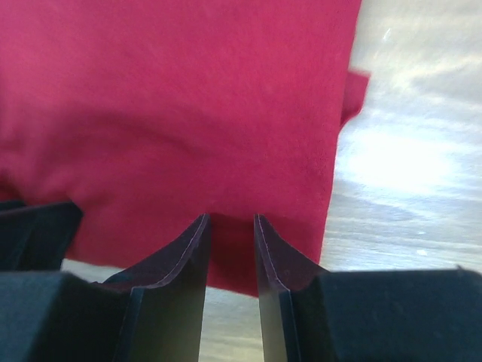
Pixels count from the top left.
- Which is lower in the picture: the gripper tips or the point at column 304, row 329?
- the point at column 304, row 329
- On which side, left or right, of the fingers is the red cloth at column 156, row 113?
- left
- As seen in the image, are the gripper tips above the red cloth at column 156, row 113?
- no
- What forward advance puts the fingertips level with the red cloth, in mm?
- approx. 55 millimeters
